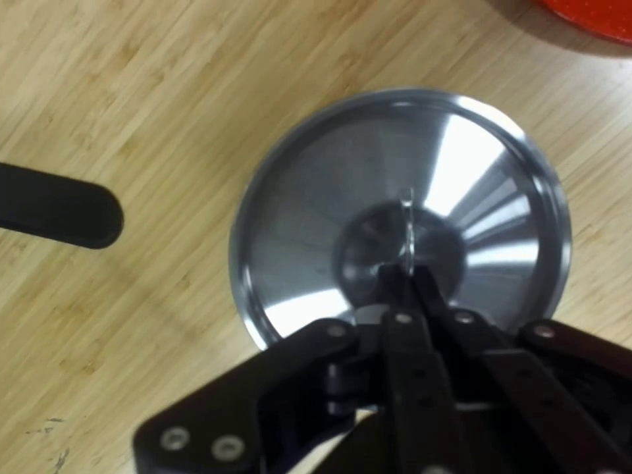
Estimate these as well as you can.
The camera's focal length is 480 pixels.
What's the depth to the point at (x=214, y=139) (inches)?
12.8 in
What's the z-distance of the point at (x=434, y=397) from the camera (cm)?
8.9 cm
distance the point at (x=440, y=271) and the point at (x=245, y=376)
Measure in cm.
9.5 cm
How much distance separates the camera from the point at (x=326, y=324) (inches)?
4.7 in
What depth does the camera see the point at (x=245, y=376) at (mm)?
102 mm
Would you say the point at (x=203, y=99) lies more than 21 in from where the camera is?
no
